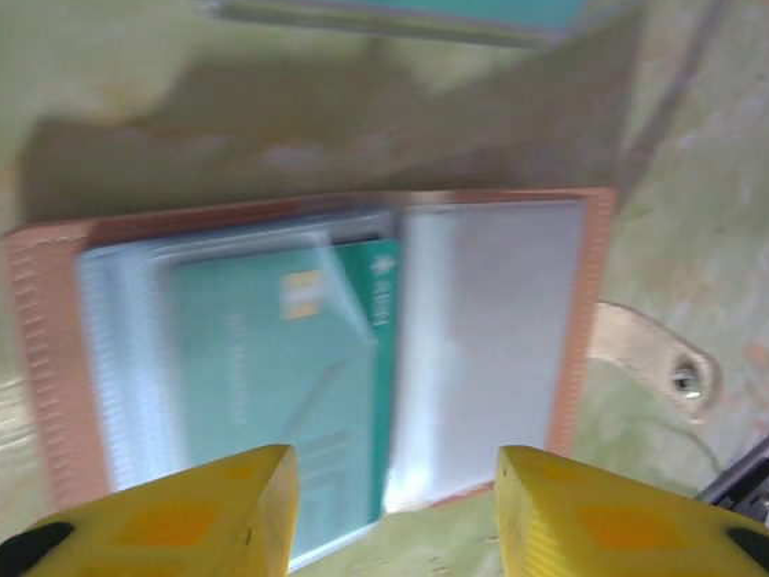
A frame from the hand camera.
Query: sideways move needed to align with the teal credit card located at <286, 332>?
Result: 2.5 cm to the left
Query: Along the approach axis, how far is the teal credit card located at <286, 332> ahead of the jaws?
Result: About 3.1 cm
